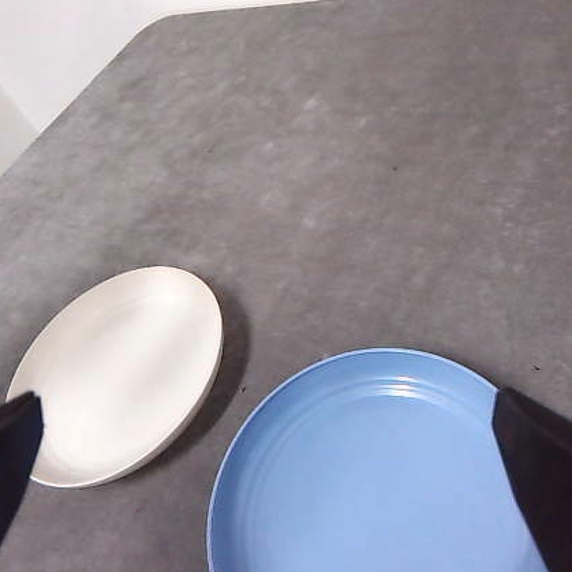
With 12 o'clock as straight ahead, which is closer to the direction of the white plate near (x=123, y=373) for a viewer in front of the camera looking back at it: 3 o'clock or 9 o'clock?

3 o'clock

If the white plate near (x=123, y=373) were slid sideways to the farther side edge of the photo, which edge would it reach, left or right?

right

